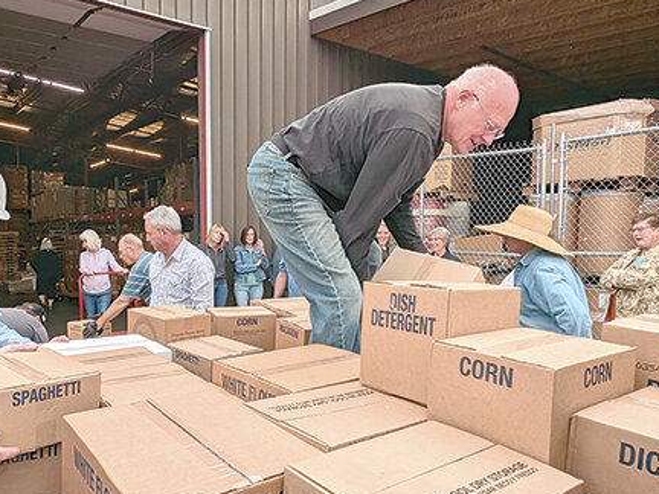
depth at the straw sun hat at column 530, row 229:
7 ft.
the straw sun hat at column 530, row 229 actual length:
1 ft.
